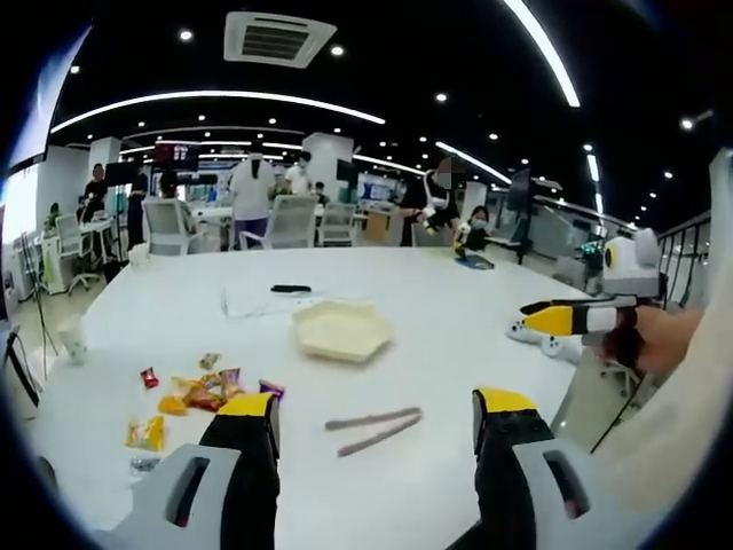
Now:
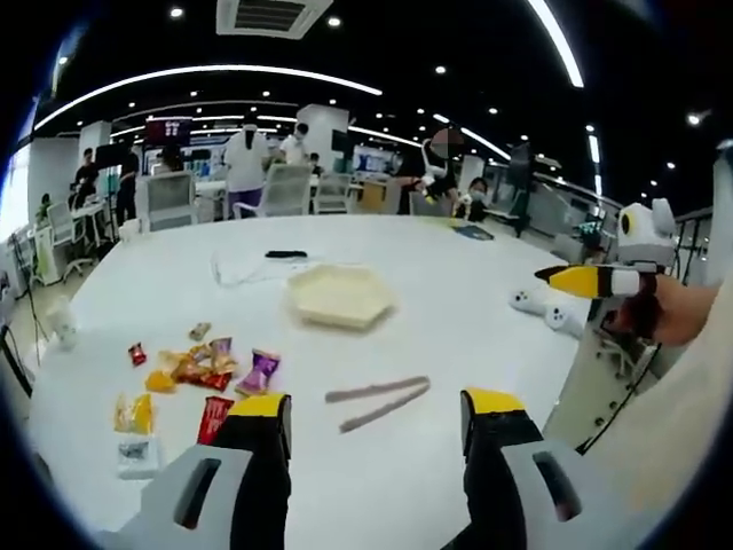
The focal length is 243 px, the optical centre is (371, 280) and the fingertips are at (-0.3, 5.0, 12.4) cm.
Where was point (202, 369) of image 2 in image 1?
[212, 396]
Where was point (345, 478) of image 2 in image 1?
[341, 497]
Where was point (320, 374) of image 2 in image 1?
[321, 404]
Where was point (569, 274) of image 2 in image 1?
[546, 314]
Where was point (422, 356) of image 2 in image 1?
[417, 388]
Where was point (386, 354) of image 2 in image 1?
[383, 386]
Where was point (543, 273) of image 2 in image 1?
[527, 309]
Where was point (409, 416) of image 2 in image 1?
[403, 443]
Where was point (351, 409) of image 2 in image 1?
[350, 436]
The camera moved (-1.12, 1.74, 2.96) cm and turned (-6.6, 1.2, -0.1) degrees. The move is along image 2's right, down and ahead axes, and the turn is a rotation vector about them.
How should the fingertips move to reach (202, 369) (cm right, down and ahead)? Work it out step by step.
Same point in image 1: (212, 396)
Lens distortion: too large to triangulate
Depth by eye ~ 25.0 cm
Right of the camera ~ -22.5 cm
Down from the camera ~ 11.8 cm
From the fingertips = (right, down, depth) - fingertips = (-22.5, 11.8, 25.0) - (-0.3, 5.0, 12.4) = (-22.2, 6.8, 12.6) cm
Would closing now pinch that exact spot? no
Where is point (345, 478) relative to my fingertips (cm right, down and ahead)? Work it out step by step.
Same point in image 1: (341, 497)
Lens distortion: too large to triangulate
Depth by eye ~ 18.3 cm
Right of the camera ~ -2.6 cm
Down from the camera ~ 19.8 cm
From the fingertips = (right, down, depth) - fingertips = (-2.6, 19.8, 18.3) - (-0.3, 5.0, 12.4) = (-2.3, 14.8, 5.9) cm
Would closing now pinch that exact spot? no
